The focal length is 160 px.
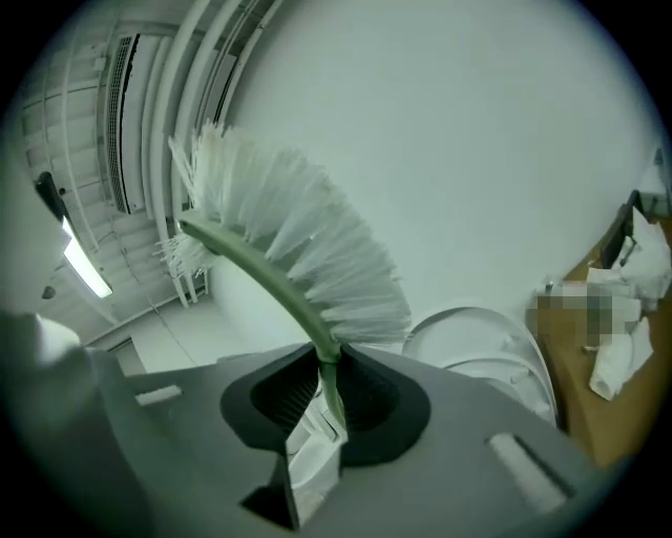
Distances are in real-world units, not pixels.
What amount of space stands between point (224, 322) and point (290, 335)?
5.534ft

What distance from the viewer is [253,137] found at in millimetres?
645

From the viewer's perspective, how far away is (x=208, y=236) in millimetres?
76

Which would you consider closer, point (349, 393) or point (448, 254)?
point (349, 393)

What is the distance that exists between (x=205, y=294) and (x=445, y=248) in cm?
302.1

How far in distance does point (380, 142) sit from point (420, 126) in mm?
124

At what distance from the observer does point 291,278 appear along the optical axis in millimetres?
90

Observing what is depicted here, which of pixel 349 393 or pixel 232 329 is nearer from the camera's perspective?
pixel 349 393

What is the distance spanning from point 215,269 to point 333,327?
6.238 ft

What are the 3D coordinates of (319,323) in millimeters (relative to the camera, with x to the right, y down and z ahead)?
(-9, 36, 93)

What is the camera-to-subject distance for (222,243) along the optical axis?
7.9 cm

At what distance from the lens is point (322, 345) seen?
0.311 ft

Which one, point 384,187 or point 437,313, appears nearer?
point 437,313

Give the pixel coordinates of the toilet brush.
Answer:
(305, 246)

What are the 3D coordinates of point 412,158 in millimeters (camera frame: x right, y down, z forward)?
(214, -294, 364)

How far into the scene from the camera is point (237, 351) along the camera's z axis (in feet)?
6.387

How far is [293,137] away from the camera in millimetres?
542

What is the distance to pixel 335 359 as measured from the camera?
9.6 centimetres
